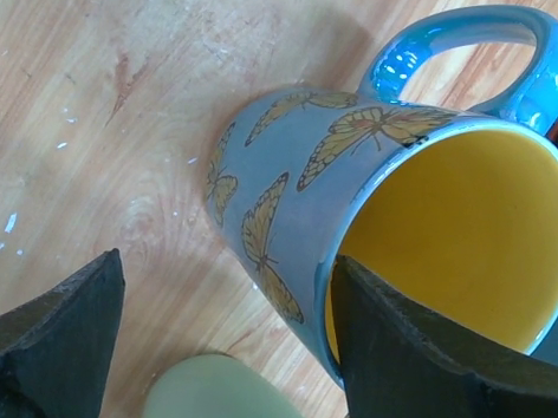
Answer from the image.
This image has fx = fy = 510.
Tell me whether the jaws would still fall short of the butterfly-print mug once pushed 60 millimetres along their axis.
no
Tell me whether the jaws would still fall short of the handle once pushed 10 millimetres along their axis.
yes
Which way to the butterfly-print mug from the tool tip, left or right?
right
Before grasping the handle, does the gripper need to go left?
no
